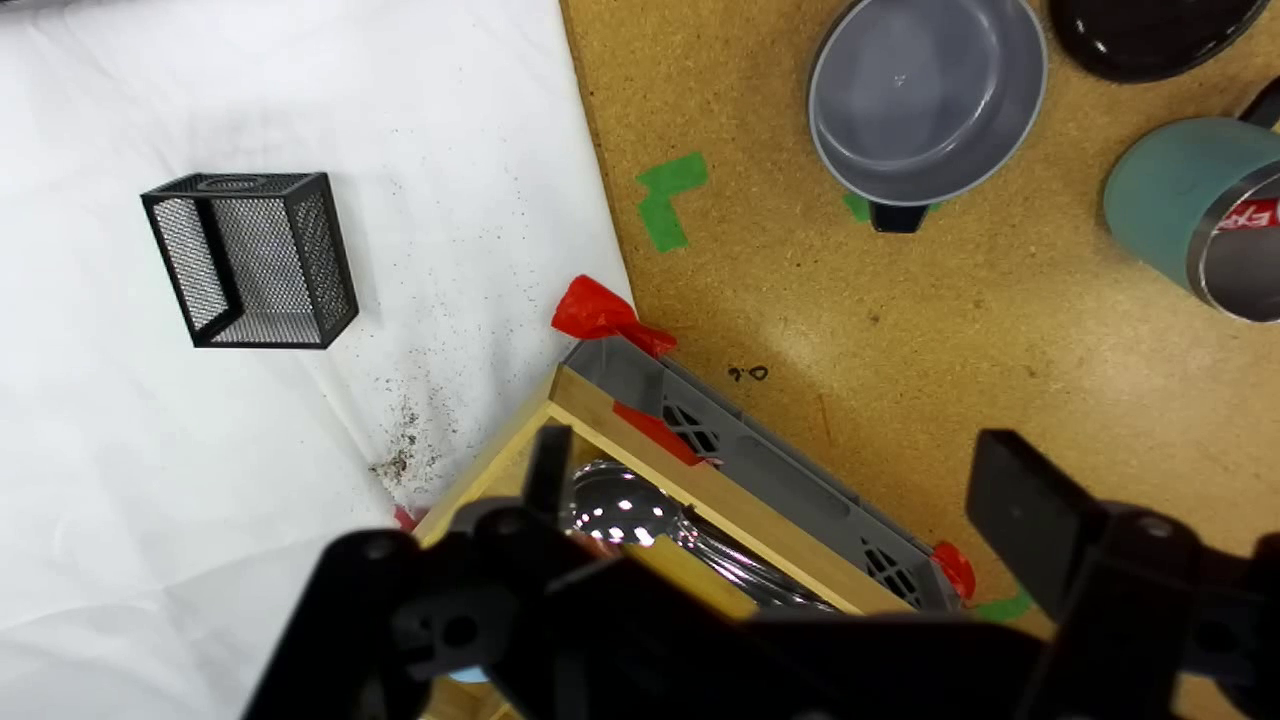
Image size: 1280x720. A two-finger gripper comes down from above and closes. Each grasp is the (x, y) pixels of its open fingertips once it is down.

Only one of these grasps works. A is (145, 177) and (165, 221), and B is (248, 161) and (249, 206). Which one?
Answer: B

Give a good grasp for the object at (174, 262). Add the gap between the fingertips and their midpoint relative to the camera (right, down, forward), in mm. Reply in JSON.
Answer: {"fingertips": [[171, 299], [227, 250]], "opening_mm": 65, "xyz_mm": [-313, -63, 522]}

